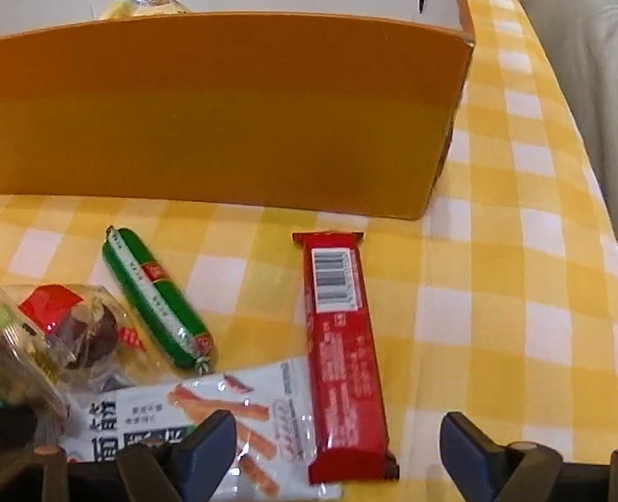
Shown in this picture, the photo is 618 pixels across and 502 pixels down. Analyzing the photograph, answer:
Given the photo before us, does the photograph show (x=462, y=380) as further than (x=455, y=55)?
Yes

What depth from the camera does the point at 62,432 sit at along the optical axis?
0.18 m

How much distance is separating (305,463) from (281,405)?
0.03m

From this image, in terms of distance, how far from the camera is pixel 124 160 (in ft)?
0.79

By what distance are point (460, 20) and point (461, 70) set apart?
2.8 centimetres

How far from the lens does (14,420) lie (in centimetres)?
14.2

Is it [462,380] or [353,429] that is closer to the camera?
[353,429]

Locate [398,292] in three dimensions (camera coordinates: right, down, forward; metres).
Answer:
(0.043, 0.019, 0.232)

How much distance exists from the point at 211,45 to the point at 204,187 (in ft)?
0.29

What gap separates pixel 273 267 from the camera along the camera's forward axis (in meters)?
0.24

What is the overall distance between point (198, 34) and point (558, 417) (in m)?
0.23

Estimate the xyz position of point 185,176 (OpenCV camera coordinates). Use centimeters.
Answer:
(-6.4, -4.0, 24.8)

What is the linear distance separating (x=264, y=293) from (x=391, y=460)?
9.8 centimetres

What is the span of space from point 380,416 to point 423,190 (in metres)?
0.11

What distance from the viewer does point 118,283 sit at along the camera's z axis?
0.23m

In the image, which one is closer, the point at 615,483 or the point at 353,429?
the point at 615,483

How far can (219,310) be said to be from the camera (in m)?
0.23

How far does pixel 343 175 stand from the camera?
0.23m

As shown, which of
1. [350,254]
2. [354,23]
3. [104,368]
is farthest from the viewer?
[350,254]

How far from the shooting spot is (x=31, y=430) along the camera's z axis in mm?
149

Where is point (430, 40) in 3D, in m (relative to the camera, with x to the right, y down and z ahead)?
(0.044, -0.081, 0.169)

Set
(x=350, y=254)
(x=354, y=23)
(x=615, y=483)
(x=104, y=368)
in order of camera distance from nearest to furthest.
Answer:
(x=615, y=483), (x=354, y=23), (x=104, y=368), (x=350, y=254)

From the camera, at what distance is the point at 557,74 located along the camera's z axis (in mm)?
589
